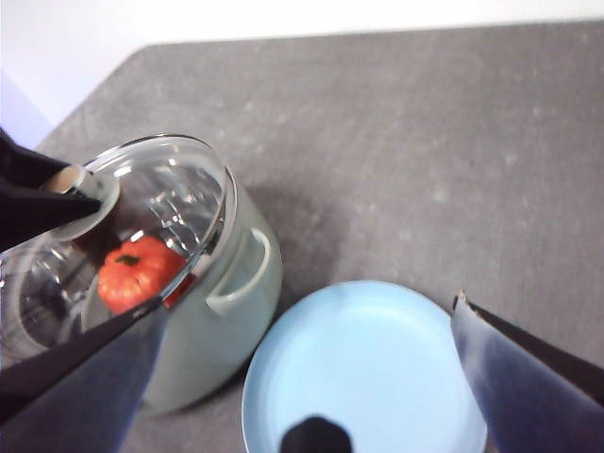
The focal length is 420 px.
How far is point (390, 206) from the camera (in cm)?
48.6
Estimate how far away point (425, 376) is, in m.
0.360
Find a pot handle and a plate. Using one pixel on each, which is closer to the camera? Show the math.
Pot handle: pixel (221, 302), depth ≈ 32.7 cm
Plate: pixel (361, 356), depth ≈ 38.7 cm
Depths: 32.7 < 38.7
Closer to the camera: pot handle
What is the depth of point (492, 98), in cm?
54.5
